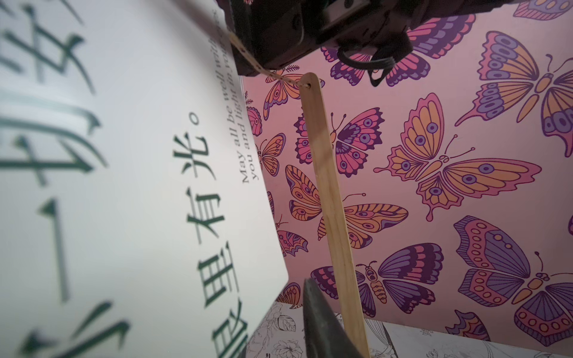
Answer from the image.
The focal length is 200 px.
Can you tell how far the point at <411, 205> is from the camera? 46.5 cm
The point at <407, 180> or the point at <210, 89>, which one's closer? The point at <210, 89>
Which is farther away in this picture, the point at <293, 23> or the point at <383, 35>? The point at <383, 35>
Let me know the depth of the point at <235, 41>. 13.7 cm
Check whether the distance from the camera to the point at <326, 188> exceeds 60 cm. No
